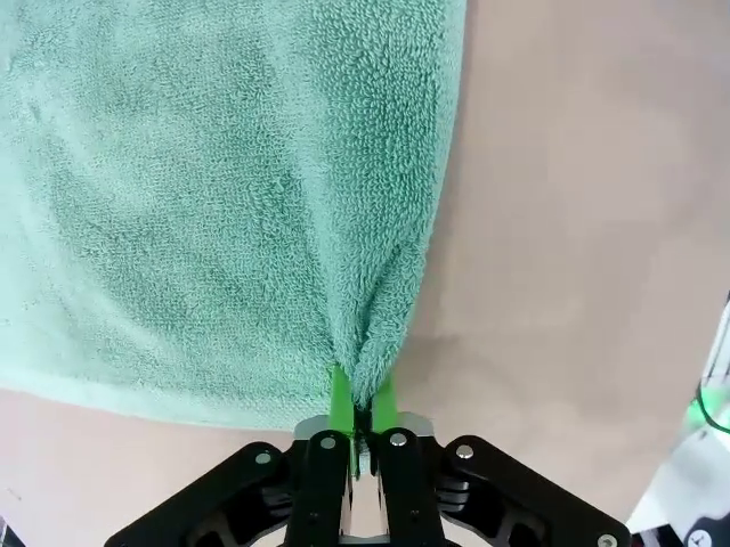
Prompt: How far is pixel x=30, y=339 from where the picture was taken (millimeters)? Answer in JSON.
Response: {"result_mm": 168}

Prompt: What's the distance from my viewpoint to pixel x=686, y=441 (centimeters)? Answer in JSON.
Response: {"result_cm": 31.6}

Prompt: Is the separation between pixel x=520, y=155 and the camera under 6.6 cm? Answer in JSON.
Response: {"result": false}

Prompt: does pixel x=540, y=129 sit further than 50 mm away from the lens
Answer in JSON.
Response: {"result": true}

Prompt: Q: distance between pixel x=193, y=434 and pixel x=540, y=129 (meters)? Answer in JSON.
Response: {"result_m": 0.196}

